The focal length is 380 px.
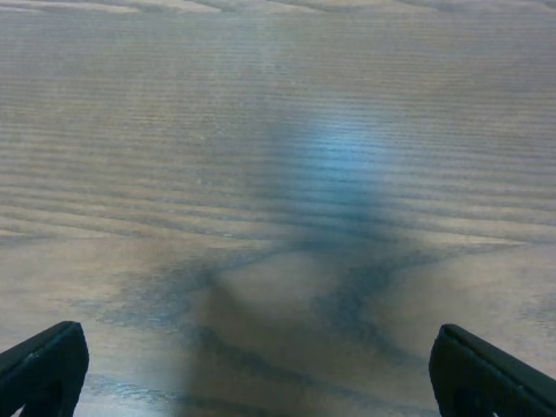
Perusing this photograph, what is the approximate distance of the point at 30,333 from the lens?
176 mm

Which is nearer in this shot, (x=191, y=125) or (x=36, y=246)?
(x=36, y=246)

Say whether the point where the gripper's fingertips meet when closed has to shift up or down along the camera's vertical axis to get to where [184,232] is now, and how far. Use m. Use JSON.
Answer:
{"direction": "up", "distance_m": 0.021}

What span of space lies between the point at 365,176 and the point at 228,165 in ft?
0.259

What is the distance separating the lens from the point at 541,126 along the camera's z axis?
0.774 ft

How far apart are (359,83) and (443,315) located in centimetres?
14.9

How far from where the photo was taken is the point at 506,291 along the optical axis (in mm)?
192

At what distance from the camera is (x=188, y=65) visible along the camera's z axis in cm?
25.2

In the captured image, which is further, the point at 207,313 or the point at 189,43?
the point at 189,43

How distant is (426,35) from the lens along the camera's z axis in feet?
0.879

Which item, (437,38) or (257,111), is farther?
(437,38)

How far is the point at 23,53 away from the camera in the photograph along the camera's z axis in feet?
0.836

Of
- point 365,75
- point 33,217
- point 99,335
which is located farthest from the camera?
point 365,75

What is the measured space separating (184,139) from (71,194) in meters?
0.073

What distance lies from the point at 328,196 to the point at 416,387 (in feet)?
0.335

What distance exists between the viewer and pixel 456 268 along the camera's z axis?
19.6cm

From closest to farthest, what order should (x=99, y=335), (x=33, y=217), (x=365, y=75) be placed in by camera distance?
(x=99, y=335), (x=33, y=217), (x=365, y=75)

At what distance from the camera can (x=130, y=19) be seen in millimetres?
271

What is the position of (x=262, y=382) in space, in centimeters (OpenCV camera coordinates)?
(-0.7, 7.9, 17.1)

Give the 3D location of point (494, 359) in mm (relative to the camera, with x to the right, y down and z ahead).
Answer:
(42, 29, 75)

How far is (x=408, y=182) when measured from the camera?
217mm

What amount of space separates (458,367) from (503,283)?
0.430ft

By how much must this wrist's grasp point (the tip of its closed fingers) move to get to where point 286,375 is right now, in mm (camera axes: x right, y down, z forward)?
(11, 43, 77)

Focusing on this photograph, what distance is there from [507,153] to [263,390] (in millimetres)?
190

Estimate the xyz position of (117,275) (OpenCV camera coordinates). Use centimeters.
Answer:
(-8.3, 3.4, 19.0)

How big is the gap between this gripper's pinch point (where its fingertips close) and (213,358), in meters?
0.090

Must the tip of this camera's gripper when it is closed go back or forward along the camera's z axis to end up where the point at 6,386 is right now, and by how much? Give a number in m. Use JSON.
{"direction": "back", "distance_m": 0.030}
